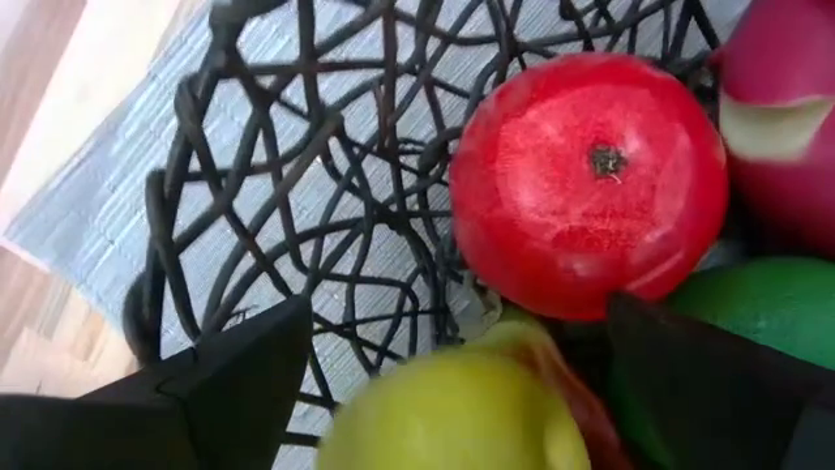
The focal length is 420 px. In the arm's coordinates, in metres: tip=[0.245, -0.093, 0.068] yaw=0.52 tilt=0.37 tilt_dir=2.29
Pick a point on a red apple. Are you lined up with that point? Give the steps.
Red apple: pixel (587, 184)
Spot straight below the gripper: (458, 287)
Error right in the image ≈ 0.031 m
Error up in the image ≈ 0.033 m
Image right, in the arm's axes = (cos(yaw), sin(yaw)) = (cos(0.52), sin(0.52)) = (0.868, 0.497)
Image up, in the arm's axes = (-sin(yaw), cos(yaw)) = (-0.497, 0.868)
Move = error right * image right + error up * image up = 0.031 * (0.868, 0.497) + 0.033 * (-0.497, 0.868) = (0.011, 0.044) m
Target = tip + move = (0.245, -0.093) + (0.011, 0.044) = (0.256, -0.049) m
Distance to move = sqrt(0.011^2 + 0.044^2) = 0.045 m
Lined up (within 0.02 m)? 0.045 >= 0.02, so no
